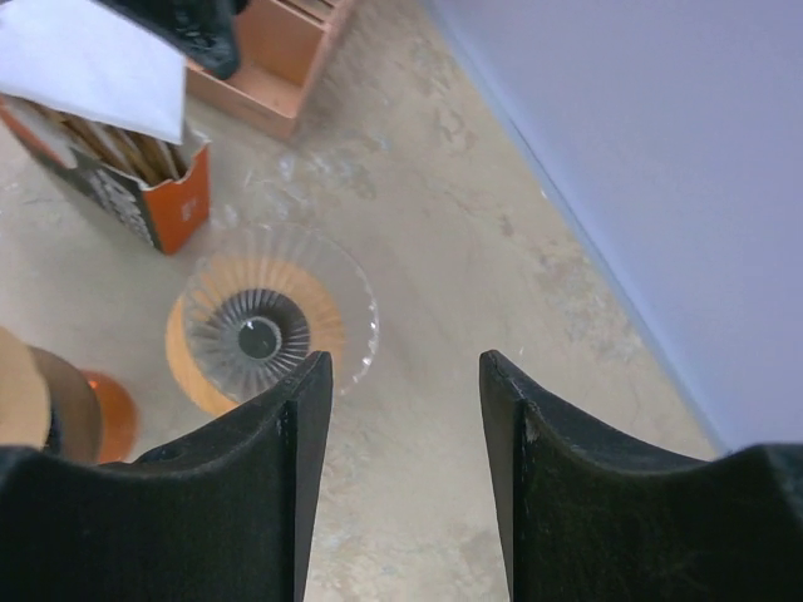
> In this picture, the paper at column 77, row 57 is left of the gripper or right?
left
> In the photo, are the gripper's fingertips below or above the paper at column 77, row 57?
below
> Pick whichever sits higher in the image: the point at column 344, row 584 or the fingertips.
the fingertips
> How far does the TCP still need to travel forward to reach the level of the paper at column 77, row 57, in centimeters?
20.7
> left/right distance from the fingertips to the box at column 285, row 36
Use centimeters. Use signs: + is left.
+10.7
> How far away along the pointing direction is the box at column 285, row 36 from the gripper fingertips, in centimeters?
36.8
